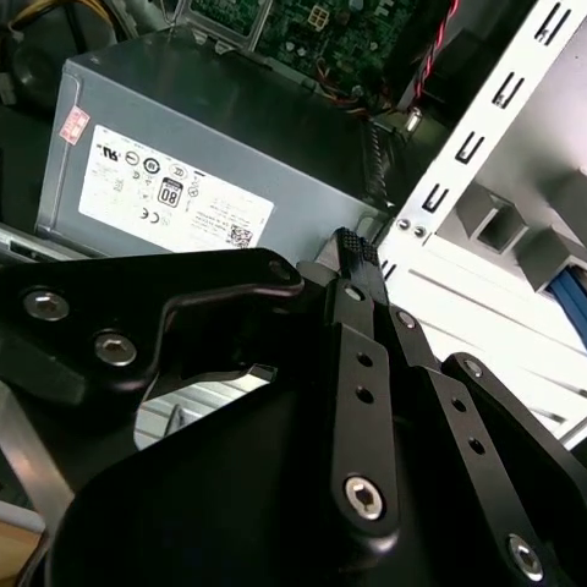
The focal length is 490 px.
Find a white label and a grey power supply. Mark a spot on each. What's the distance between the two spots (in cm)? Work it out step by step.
White label: pixel (143, 192), depth: about 20.6 cm
Grey power supply: pixel (187, 147), depth: about 19.4 cm
Difference in the image plane: about 2.7 cm
Depth difference = 20.6 - 19.4 = 1.2 cm
Total distance = sqrt(difference in the image plane^2 + depth difference^2) = sqrt(2.7^2 + 1.2^2) = 3.0 cm
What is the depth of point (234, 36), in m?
0.281
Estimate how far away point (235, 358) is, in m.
0.107
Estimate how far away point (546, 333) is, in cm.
43.0
